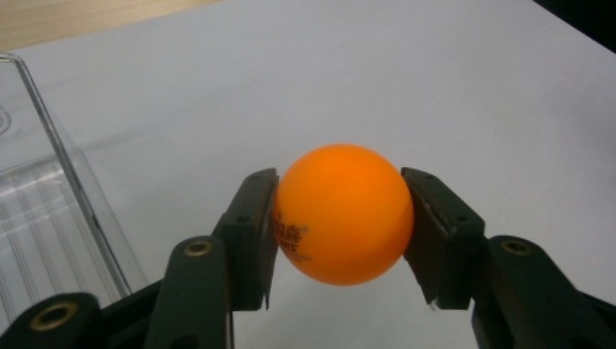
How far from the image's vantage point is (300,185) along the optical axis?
0.219 feet

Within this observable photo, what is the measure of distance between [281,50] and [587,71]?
0.38m

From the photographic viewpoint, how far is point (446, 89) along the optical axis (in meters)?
0.31

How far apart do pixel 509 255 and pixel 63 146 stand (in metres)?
0.24

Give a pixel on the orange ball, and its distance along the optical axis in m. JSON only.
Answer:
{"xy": [339, 214], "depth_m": 0.062}

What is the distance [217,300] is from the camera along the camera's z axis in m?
0.05

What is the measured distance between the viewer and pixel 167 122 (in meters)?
0.23

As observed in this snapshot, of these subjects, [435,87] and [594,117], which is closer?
[435,87]

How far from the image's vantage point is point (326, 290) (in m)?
0.19

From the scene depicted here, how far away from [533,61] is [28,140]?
49.0 cm

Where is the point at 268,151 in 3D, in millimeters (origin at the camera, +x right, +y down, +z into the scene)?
(-28, -16, 231)

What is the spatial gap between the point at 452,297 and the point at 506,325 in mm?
12

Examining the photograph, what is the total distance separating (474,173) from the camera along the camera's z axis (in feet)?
0.86

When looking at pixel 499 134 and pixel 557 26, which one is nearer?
pixel 499 134

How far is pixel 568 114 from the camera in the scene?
0.33m

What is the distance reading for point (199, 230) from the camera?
0.19 m

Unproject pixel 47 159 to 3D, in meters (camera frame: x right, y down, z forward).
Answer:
(-0.163, -0.009, 0.196)

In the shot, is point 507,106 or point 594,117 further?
point 594,117
